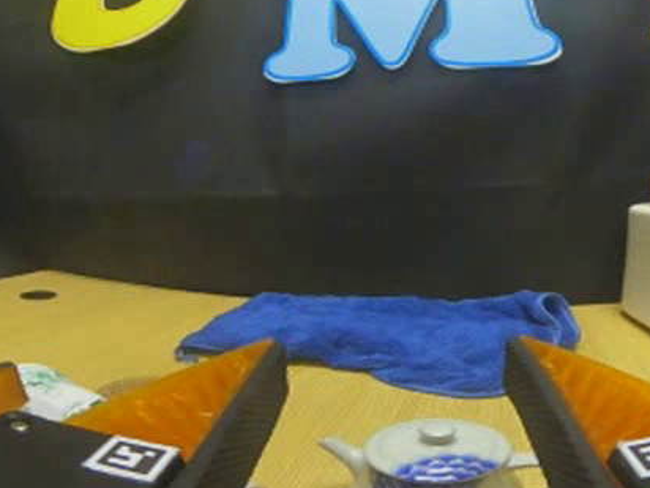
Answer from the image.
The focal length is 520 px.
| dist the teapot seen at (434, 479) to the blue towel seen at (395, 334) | 327 mm |
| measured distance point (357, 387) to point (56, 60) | 742 mm |
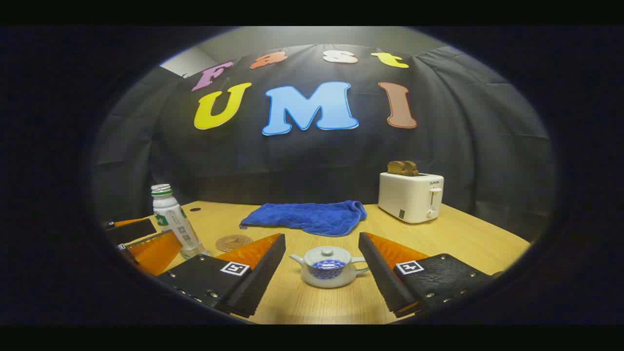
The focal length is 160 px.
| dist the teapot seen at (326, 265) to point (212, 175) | 714 mm |
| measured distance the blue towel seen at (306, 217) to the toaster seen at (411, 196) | 296 mm |
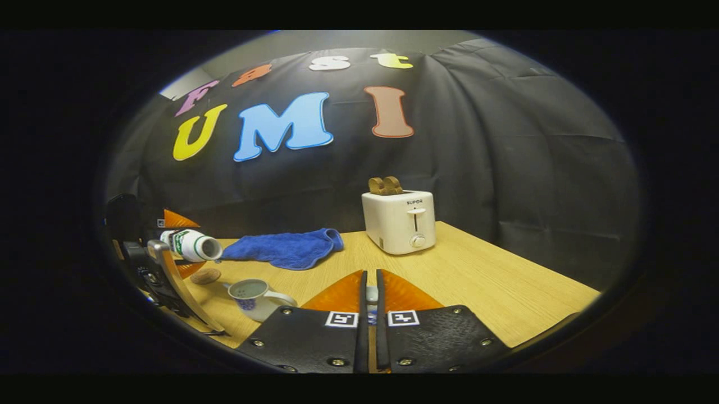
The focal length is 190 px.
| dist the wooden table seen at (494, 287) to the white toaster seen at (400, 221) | 225 mm |
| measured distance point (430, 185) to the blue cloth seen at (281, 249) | 529 mm |
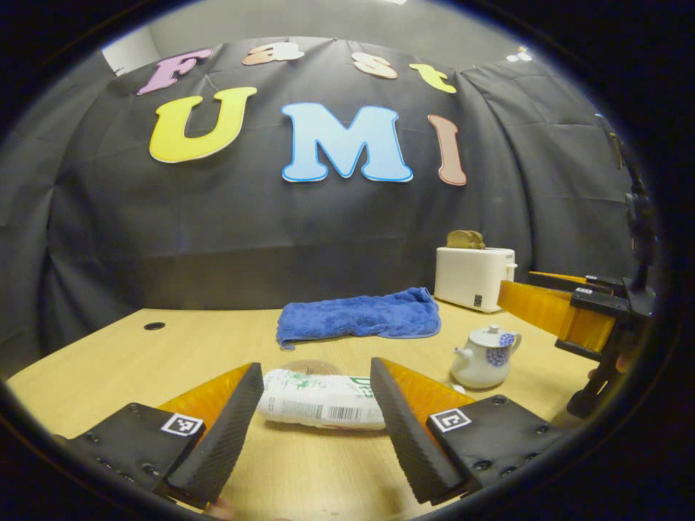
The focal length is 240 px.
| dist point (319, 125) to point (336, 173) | 122 mm |
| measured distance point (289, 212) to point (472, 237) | 350 mm |
